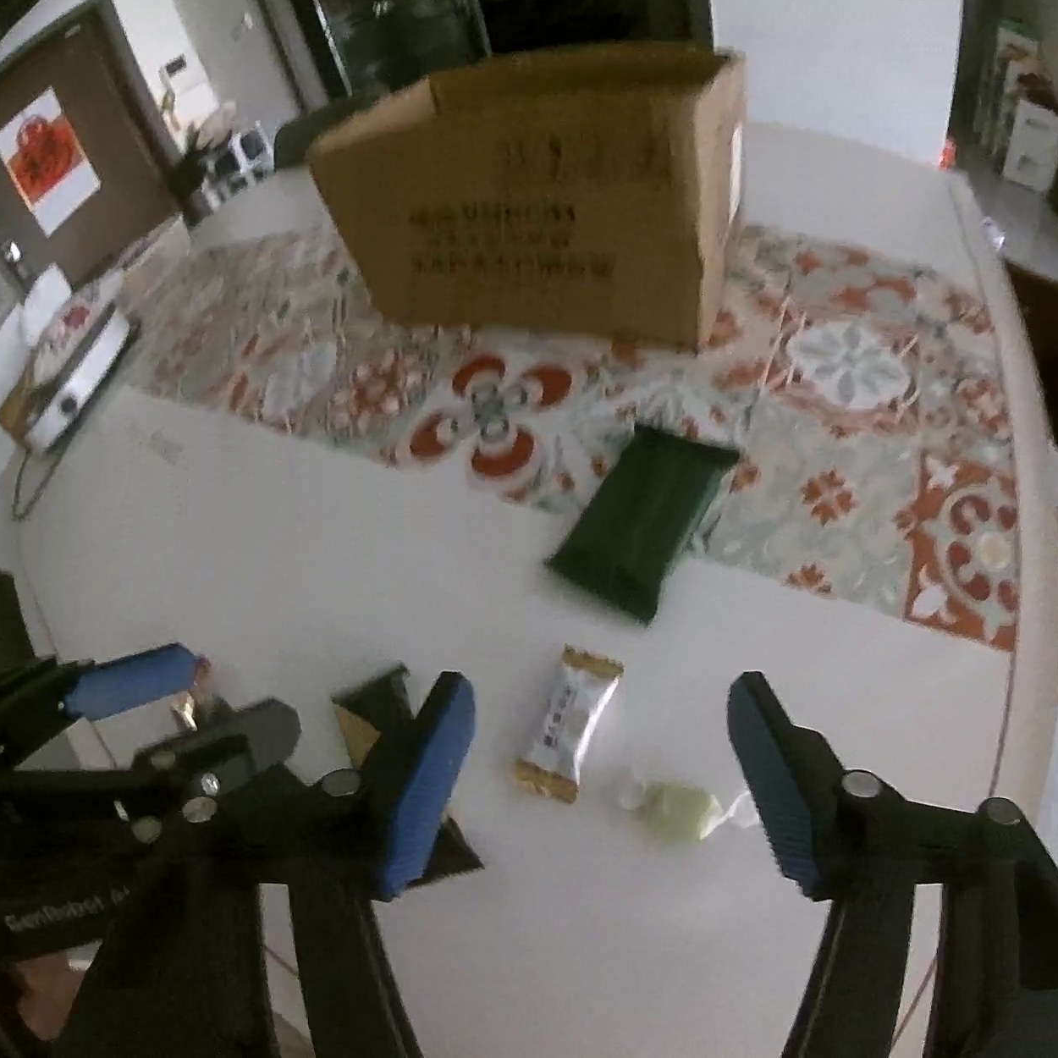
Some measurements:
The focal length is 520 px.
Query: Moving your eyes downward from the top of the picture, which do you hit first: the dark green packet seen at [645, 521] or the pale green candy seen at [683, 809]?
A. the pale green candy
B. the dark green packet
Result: B
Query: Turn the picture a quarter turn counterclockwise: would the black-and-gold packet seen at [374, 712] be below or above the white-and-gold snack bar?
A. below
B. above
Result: A
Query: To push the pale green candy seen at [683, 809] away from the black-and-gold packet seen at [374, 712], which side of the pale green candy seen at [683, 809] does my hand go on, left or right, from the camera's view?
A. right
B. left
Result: B
